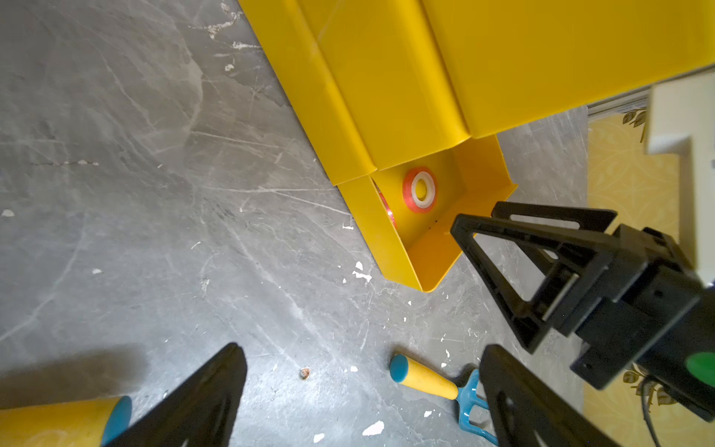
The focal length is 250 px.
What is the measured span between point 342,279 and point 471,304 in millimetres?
211

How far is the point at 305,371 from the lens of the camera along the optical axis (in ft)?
0.747

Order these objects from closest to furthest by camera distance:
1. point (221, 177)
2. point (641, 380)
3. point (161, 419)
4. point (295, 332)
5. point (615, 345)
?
point (161, 419), point (615, 345), point (221, 177), point (295, 332), point (641, 380)

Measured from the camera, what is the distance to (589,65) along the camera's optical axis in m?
0.076

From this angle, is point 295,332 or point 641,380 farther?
point 641,380

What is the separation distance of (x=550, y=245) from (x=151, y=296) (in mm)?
253

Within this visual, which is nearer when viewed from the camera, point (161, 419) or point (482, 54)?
point (161, 419)

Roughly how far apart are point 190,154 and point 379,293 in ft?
0.694

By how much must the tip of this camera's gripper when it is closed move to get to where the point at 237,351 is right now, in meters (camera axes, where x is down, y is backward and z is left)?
(0.000, -0.004, 0.049)

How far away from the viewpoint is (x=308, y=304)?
0.759 ft

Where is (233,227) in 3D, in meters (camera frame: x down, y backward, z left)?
(0.008, -0.202, 0.102)

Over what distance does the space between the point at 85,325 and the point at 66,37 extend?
0.170m

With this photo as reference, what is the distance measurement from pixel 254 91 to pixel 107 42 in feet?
0.305

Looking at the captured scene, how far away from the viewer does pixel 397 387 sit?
0.918 feet

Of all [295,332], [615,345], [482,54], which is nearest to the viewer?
[482,54]

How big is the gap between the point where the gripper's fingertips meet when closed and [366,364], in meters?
0.191

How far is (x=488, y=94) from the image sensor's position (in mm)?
103

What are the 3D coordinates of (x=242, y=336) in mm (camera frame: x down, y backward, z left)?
(91, -203, 95)

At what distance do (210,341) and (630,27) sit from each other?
0.262 metres

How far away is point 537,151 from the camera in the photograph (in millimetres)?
474

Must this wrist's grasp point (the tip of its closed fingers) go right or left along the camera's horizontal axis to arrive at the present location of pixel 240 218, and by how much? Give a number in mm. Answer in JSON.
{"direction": "left", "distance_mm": 98}

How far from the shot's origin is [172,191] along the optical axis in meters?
0.183

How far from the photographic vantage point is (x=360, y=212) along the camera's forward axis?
239mm

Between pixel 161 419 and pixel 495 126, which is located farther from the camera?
pixel 495 126

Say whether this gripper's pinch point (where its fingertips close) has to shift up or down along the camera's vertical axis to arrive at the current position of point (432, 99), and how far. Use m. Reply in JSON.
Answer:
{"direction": "up", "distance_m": 0.102}

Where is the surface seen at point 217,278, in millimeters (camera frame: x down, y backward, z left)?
(45, -195, 111)

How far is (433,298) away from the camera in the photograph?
0.315 m
